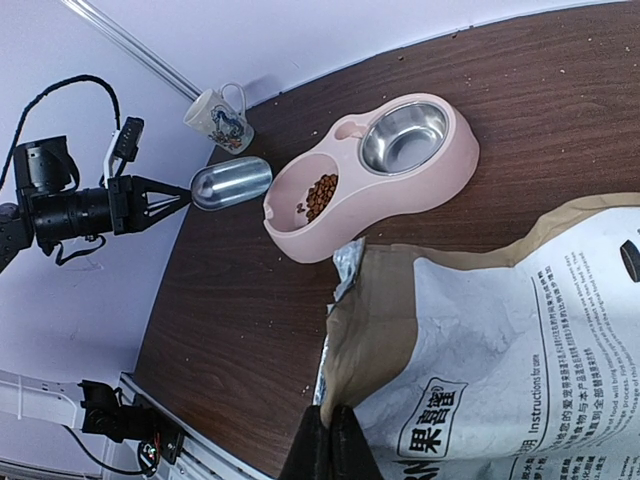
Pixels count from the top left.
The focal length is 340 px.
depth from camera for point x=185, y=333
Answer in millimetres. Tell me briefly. Somewhere near 555 mm.
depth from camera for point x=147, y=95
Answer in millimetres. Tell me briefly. Somewhere near 730 mm.
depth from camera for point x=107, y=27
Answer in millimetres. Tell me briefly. Somewhere near 611 mm.
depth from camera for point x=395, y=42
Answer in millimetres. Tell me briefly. Somewhere near 567 mm.
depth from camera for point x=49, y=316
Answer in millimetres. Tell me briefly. Somewhere near 522 mm.
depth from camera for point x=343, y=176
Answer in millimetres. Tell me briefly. Somewhere near 408 mm.
